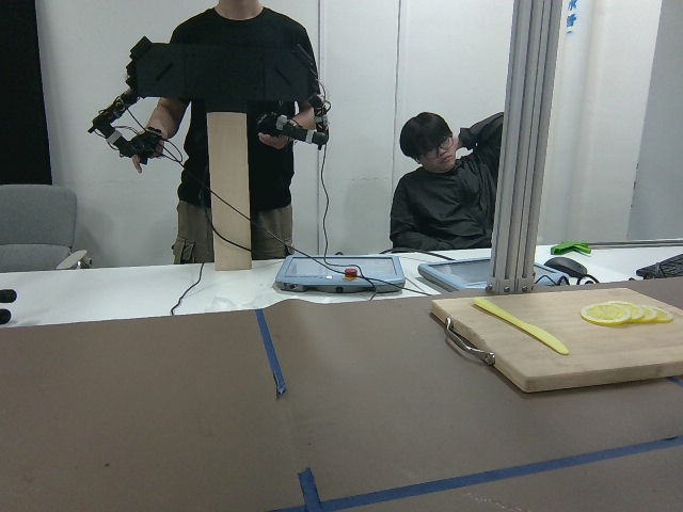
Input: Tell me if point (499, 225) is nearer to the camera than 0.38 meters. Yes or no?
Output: no
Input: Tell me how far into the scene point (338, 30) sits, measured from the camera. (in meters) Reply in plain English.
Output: Point (338, 30) appears at a camera distance of 2.473 meters.
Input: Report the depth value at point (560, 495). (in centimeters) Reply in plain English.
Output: Looking through the camera, point (560, 495) is about 34.8 centimeters away.
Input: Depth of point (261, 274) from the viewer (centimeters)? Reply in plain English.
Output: From where the picture was taken, point (261, 274) is about 126.0 centimeters away.
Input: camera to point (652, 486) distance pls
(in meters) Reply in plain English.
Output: The z-distance from the camera to point (652, 486) is 0.358 meters.
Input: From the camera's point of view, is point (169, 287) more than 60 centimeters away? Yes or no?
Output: yes
